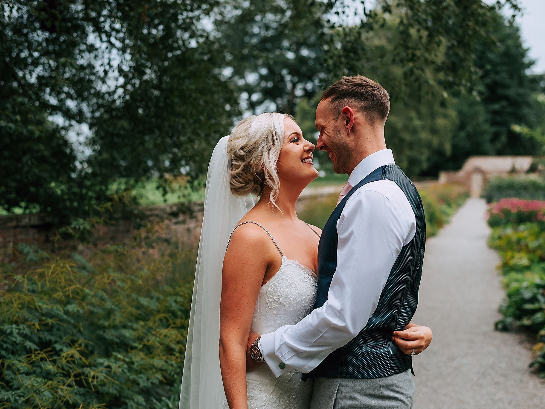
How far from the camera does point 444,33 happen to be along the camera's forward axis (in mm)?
5063

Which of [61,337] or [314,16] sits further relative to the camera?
[314,16]

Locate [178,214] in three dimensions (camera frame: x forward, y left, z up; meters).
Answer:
(5.94, 1.20, -0.13)

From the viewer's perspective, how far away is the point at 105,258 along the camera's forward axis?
4633 millimetres

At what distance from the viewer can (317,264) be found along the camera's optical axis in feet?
6.63

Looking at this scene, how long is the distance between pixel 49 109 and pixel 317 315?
4.80 meters

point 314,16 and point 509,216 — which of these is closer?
point 314,16

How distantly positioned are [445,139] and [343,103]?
37043 millimetres

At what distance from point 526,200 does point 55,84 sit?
50.0ft

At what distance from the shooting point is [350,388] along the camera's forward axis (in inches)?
65.7

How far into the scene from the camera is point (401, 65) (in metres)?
5.87

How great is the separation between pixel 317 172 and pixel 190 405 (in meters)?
1.32

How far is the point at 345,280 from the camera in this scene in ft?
5.14

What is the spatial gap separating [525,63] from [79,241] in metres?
61.4

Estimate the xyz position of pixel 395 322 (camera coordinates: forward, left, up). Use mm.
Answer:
(1713, -462, -443)

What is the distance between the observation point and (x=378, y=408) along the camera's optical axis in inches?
65.7

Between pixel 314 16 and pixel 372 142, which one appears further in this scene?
pixel 314 16

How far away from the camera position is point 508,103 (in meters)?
53.3

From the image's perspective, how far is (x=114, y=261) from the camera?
421 centimetres

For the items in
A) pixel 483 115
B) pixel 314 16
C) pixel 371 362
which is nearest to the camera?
pixel 371 362

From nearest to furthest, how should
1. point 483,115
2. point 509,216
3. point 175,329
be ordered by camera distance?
point 175,329 < point 509,216 < point 483,115

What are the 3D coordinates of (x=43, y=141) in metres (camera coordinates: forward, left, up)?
(5.03, 2.46, 0.67)

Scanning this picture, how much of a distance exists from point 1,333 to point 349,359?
2.57 metres
